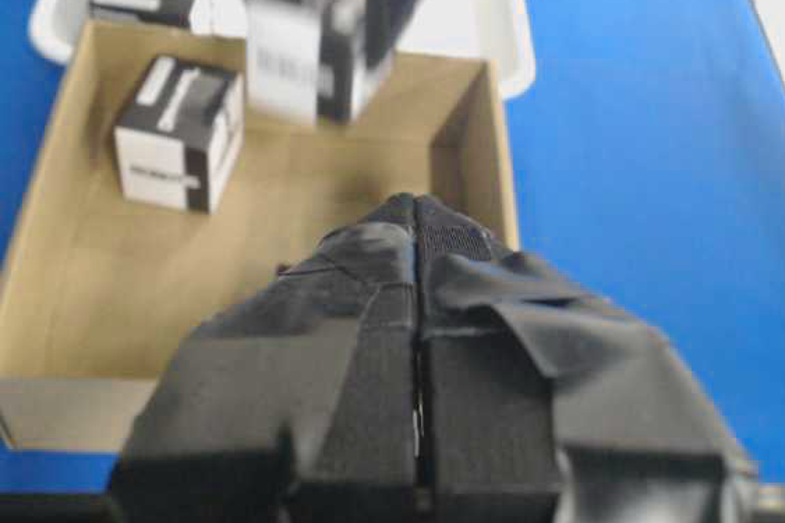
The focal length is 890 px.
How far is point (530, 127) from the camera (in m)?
0.56
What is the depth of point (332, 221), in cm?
48.3
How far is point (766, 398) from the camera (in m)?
0.46
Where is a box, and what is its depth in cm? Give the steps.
Location: (181, 126)
Opposite edges: (162, 204), (194, 63)
Apparent size = √((194 − 162)² + (204 − 63)²) = 145 px
True size ≈ 7.7 cm
Distance from the camera = focal length × true size ÷ apparent size = 890 × 7.7 ÷ 145 = 47.3 cm
